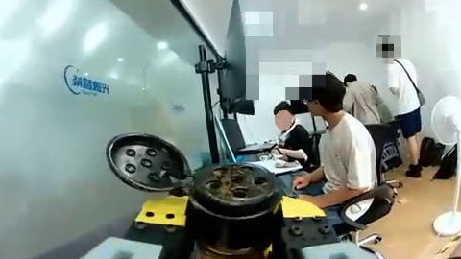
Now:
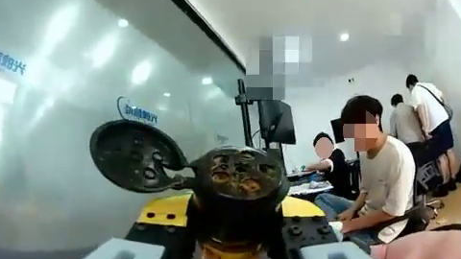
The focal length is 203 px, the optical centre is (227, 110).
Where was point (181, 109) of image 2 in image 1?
[134, 77]
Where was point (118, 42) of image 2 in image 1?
[71, 5]
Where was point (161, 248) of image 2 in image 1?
on the gripper
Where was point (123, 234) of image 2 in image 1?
[84, 225]
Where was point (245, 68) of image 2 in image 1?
[204, 34]
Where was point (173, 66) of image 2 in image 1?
[128, 29]
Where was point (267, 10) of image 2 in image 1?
out of view
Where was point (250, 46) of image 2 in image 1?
[211, 11]
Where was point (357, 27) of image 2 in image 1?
[326, 3]
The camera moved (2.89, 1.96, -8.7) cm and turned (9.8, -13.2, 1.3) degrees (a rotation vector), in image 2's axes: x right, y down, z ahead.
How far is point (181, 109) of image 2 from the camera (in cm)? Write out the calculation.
Match in image 1: (134, 77)
Lens distortion: too large to triangulate
Estimated depth ≈ 118.3 cm
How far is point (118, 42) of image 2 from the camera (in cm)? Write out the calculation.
Match in image 1: (71, 5)
Lens distortion: too large to triangulate
Estimated depth ≈ 81.3 cm
